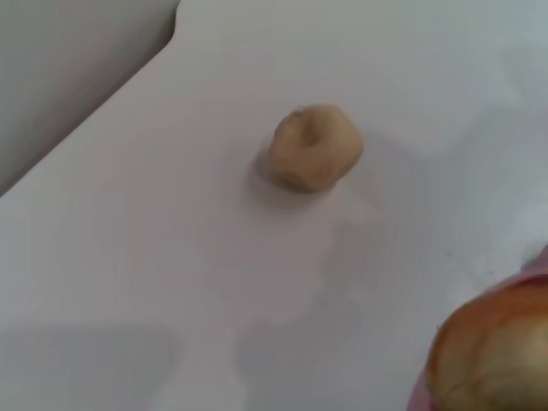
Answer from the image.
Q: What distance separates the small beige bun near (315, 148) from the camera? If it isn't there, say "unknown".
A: 32.7 centimetres.
